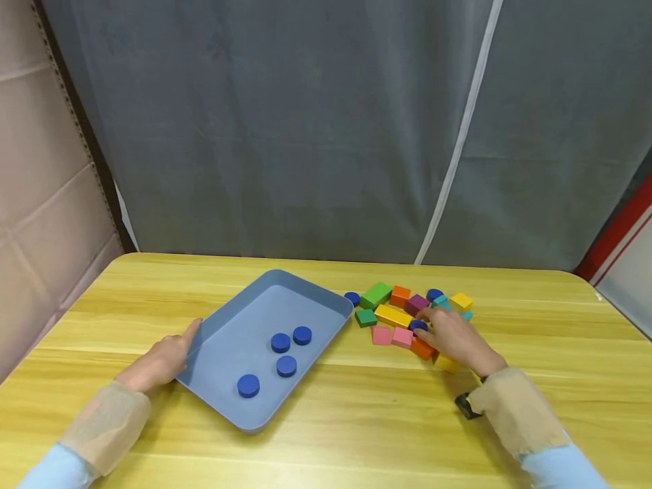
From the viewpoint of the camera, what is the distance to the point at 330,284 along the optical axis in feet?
1.977

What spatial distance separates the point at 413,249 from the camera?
672 millimetres

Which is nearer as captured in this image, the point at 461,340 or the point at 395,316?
the point at 461,340

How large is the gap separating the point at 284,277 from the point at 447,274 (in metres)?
0.336

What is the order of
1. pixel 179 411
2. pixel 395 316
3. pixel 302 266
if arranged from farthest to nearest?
pixel 302 266 → pixel 395 316 → pixel 179 411

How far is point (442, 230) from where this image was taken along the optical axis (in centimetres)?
64.0

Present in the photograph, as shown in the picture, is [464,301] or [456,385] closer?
[456,385]

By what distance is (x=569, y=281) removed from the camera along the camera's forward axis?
682mm

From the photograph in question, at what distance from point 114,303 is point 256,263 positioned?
276 mm

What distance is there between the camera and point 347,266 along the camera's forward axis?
0.674 meters

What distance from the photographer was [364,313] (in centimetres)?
55.7

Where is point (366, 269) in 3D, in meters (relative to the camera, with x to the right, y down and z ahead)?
(0.084, 0.057, 0.669)

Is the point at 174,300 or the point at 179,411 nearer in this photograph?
the point at 179,411

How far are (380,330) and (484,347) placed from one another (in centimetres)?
16.5

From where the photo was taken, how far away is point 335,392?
446 millimetres

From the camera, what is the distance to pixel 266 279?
0.577 m

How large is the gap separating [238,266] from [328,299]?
0.219 meters

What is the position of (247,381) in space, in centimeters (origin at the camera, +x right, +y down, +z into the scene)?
(-10.9, 20.9, 43.0)

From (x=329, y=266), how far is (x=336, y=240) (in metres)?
0.065

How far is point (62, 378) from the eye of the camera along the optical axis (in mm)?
439

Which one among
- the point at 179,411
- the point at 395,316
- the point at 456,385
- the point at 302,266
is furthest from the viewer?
the point at 302,266

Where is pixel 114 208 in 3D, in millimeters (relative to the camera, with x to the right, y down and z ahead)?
(-526, -100, 751)

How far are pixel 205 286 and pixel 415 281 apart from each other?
41.1 cm
